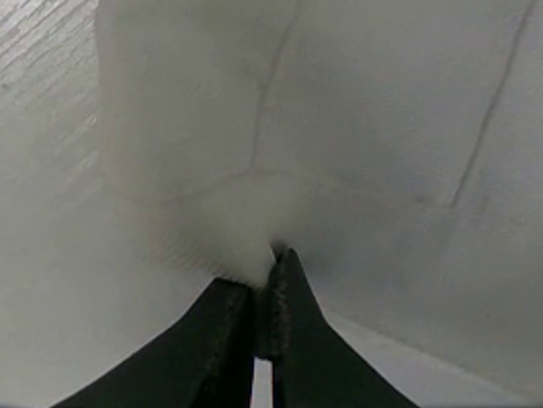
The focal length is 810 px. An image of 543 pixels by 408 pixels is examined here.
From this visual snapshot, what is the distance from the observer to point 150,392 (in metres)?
0.08

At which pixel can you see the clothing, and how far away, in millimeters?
[500,39], 128 millimeters

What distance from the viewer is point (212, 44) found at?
0.13 meters

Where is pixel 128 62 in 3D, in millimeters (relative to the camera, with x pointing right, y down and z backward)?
(-23, -23, -128)

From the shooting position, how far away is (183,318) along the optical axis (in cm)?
10.9

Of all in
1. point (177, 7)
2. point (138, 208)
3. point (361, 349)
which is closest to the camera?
point (177, 7)

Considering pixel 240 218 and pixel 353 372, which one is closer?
pixel 353 372

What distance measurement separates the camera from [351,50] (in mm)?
128

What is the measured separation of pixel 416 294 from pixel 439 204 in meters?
0.02

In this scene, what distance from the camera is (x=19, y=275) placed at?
153 mm

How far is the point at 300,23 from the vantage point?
126 millimetres

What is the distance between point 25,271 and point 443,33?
87 millimetres

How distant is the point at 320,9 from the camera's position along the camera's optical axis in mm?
125

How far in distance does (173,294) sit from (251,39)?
0.05 metres

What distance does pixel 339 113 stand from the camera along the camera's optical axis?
0.13 meters

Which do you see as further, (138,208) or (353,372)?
(138,208)

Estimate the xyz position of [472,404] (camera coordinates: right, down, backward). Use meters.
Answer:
(0.043, 0.043, -0.172)
